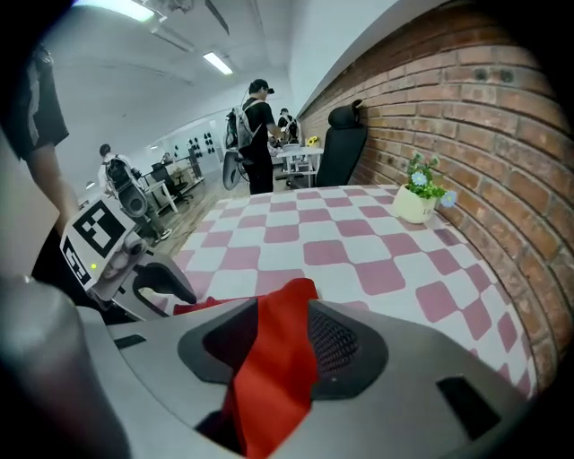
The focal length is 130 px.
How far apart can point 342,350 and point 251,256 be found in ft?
0.782

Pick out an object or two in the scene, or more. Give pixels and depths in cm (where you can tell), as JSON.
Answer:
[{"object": "brick wall", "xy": [502, 134]}, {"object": "black office chair", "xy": [345, 144], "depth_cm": 68.8}]

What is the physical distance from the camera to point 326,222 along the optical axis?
33.4 cm

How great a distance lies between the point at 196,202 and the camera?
2.798 metres

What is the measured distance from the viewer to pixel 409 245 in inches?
9.29

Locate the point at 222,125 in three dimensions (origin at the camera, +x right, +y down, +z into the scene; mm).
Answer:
(-1908, -3456, 3384)

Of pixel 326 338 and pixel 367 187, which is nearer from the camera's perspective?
pixel 326 338

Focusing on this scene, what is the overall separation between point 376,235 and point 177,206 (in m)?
3.955

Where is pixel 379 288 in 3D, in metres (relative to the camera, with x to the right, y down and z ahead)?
(0.156, 0.088, 0.184)

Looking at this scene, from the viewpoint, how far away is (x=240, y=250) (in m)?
0.295

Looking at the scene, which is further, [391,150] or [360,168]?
[360,168]

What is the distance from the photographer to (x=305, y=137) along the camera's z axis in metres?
2.747

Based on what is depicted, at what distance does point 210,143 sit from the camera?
3787 millimetres

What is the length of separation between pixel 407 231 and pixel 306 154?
4.629 ft

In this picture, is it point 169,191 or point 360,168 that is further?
point 169,191

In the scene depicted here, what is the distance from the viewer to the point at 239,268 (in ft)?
0.844

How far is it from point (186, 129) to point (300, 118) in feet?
12.602

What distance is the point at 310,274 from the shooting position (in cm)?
22.7
